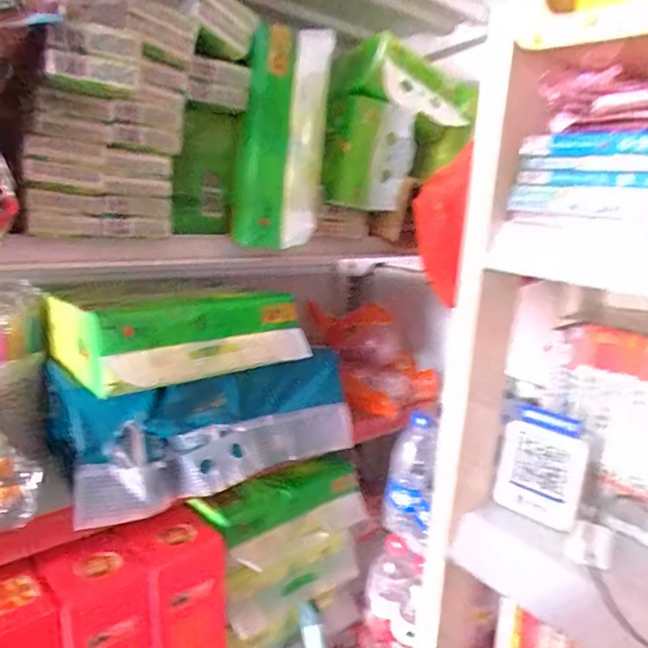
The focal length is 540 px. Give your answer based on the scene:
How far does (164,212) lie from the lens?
64.6 cm

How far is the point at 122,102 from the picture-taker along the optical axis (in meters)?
0.591

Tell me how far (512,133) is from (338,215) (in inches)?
12.19

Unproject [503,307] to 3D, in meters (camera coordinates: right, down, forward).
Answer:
(0.205, -0.019, 0.617)

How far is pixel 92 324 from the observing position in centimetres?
61.1

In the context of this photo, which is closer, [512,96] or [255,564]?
[512,96]

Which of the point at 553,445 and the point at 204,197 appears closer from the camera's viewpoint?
the point at 553,445

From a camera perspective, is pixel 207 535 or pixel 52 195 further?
pixel 207 535

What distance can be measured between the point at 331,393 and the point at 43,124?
0.518 m

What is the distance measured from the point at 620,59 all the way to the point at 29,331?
79.9cm

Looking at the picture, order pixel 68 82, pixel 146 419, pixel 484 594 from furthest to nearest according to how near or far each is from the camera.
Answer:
pixel 484 594
pixel 146 419
pixel 68 82

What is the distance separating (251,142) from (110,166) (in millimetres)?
175

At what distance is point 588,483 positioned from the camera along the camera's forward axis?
65.4cm

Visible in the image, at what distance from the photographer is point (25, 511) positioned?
0.580 metres

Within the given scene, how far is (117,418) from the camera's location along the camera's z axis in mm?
622

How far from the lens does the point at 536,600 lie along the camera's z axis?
596 millimetres

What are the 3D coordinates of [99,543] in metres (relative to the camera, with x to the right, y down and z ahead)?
(-0.286, 0.279, 0.688)

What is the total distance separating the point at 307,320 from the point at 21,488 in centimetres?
64.8

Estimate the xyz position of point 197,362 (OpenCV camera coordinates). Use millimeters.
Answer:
(-152, 46, 652)

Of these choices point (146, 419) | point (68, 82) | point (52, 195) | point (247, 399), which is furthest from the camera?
point (247, 399)

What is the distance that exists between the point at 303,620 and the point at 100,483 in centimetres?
42.3

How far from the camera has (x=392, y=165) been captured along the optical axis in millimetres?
768

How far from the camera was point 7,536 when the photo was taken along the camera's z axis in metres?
0.618
